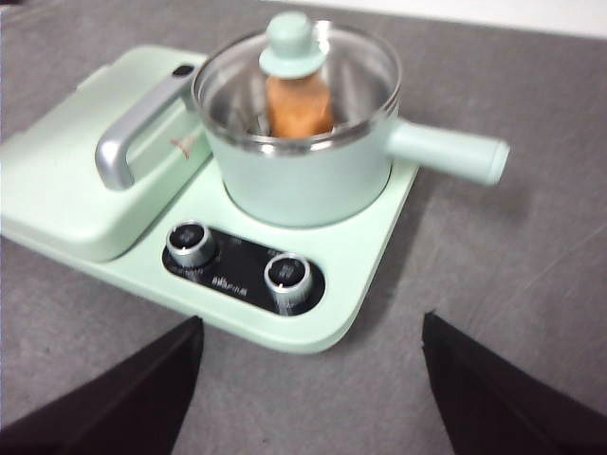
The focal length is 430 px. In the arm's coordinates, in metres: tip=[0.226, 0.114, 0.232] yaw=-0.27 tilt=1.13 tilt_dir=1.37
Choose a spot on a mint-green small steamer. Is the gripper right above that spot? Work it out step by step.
Mint-green small steamer: pixel (315, 180)
Spot straight below the gripper: below the picture
Gap right in the picture ≈ -0.012 m
Gap up in the picture ≈ 0.170 m
Picture right, in the arm's axes = (cos(yaw), sin(yaw)) = (cos(-0.27), sin(-0.27)) = (0.964, -0.267)
Picture up, in the arm's axes = (-sin(yaw), cos(yaw)) = (0.267, 0.964)
Move = gap right × picture right + gap up × picture up = -0.012 × (0.964, -0.267) + 0.170 × (0.267, 0.964) = (0.034, 0.167) m
Target = tip + move = (0.226, 0.114) + (0.034, 0.167) = (0.260, 0.281) m
Length of the move = √(0.034² + 0.167²) = 0.170 m
Lined up (within 0.02 m)? 0.170 ≥ 0.02, so no
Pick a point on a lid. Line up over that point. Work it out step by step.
Lid: pixel (60, 208)
Spot straight below the gripper: below the picture
Gap right in the picture ≈ -0.216 m
Gap up in the picture ≈ 0.178 m
Picture right, in the arm's axes = (cos(yaw), sin(yaw)) = (cos(-0.27), sin(-0.27)) = (0.964, -0.267)
Picture up, in the arm's axes = (-sin(yaw), cos(yaw)) = (0.267, 0.964)
Move = gap right × picture right + gap up × picture up = -0.216 × (0.964, -0.267) + 0.178 × (0.267, 0.964) = (-0.161, 0.229) m
Target = tip + move = (0.226, 0.114) + (-0.161, 0.229) = (0.065, 0.343) m
Length of the move = √((-0.161)² + 0.229²) = 0.280 m
Already lined up (within 0.02 m)? 0.280 ≥ 0.02, so no
